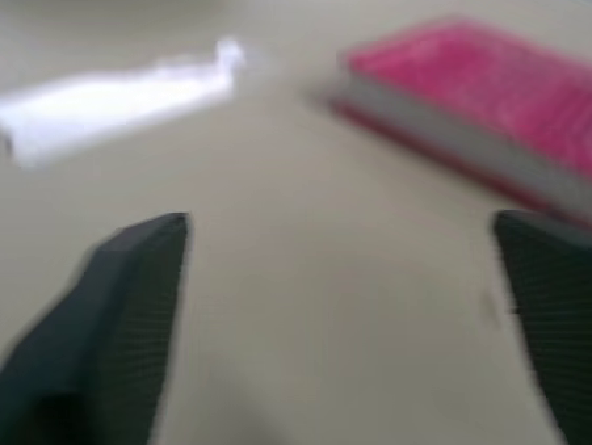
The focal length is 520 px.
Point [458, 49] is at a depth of 31.5 centimetres.
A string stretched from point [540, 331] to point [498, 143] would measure 16.3 centimetres.
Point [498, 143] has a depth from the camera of 23.1 centimetres.
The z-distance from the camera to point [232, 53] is 33.5 centimetres.
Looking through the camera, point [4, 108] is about 24.4 centimetres away.
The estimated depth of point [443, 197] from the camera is 23.3 centimetres.
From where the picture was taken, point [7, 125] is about 23.3 centimetres away.
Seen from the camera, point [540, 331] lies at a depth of 8.6 centimetres.
